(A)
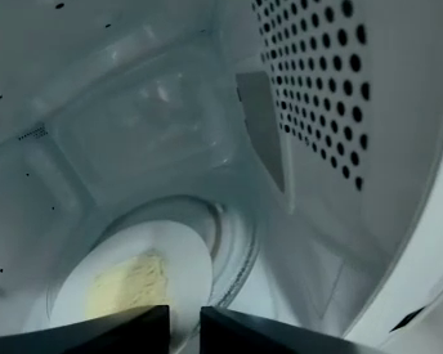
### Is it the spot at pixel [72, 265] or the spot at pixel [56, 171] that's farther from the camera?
the spot at pixel [56, 171]

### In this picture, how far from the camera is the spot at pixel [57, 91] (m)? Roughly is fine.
0.18 metres

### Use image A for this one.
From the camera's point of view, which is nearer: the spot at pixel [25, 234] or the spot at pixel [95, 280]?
the spot at pixel [95, 280]

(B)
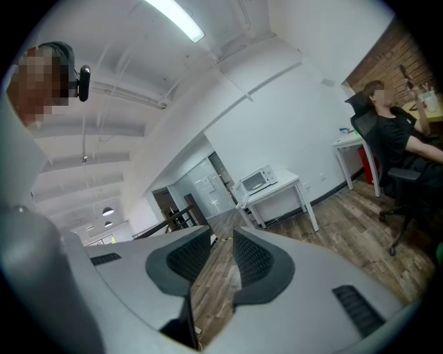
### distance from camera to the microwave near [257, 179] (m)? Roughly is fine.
1.35 metres

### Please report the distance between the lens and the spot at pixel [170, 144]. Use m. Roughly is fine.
2.28 metres

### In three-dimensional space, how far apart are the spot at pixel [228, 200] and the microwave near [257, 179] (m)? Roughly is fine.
3.03 metres

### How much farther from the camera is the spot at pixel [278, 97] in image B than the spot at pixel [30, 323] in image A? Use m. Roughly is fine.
1.20 metres

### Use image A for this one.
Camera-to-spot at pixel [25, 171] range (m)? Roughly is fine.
0.20 metres

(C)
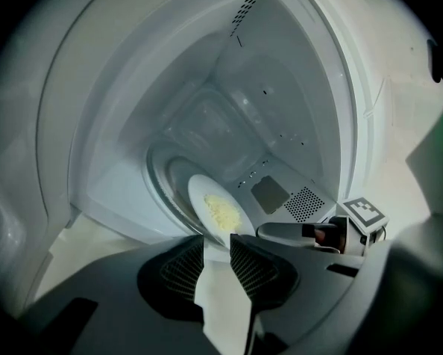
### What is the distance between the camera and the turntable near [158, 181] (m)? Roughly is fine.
0.12 metres

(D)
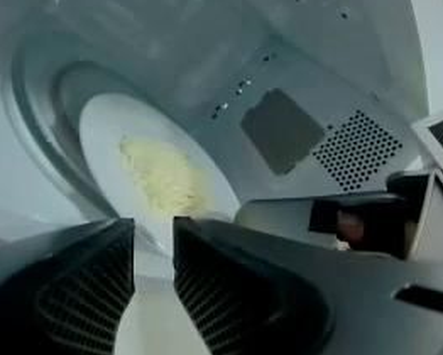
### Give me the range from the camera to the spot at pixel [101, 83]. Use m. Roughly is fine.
0.22 metres

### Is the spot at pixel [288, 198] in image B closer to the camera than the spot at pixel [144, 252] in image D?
no

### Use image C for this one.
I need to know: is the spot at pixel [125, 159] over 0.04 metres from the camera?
yes

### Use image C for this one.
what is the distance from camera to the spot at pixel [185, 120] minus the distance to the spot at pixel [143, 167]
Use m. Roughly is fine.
0.16 metres

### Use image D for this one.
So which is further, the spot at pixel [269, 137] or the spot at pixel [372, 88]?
the spot at pixel [269, 137]

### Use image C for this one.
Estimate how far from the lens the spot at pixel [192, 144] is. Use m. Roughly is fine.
0.31 metres

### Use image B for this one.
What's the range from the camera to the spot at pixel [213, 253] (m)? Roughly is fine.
1.83 metres

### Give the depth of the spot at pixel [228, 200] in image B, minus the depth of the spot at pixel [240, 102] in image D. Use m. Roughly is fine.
3.85 metres

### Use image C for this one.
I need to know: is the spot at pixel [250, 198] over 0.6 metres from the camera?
no

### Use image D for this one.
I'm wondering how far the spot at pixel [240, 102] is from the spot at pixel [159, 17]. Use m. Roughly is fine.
0.16 metres

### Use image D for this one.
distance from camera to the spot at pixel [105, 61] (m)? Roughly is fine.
0.25 metres

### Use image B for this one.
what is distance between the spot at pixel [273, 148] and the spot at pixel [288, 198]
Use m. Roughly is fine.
0.85 metres

